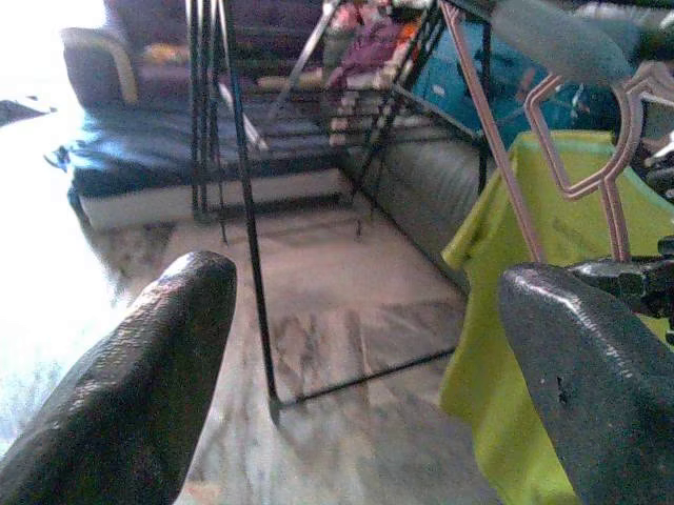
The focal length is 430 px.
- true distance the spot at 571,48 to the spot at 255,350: 956 millimetres.
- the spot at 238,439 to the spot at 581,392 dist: 903 millimetres.
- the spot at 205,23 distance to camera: 903 millimetres.
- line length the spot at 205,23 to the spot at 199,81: 144 millimetres.
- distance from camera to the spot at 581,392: 70 millimetres.
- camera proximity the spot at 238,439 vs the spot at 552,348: The spot at 552,348.
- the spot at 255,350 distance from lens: 1039 millimetres.
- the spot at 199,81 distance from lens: 1012 millimetres.
